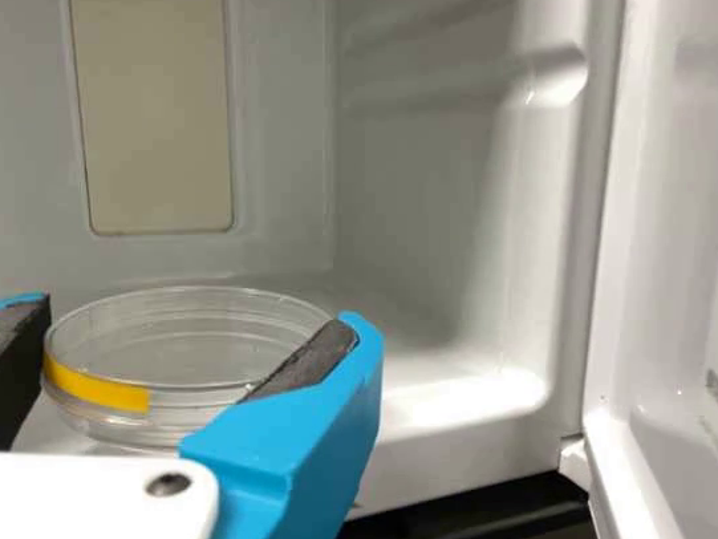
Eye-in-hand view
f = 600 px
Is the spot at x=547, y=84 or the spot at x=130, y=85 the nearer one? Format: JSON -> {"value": "spot at x=547, y=84"}
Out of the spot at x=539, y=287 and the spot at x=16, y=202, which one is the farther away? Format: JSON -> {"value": "spot at x=16, y=202"}
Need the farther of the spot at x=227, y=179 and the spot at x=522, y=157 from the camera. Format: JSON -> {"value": "spot at x=227, y=179"}
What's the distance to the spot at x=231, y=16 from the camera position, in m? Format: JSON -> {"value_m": 0.365}
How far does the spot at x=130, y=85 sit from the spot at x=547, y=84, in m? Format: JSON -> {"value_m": 0.242}
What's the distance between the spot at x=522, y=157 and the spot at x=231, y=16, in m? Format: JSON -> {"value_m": 0.217}
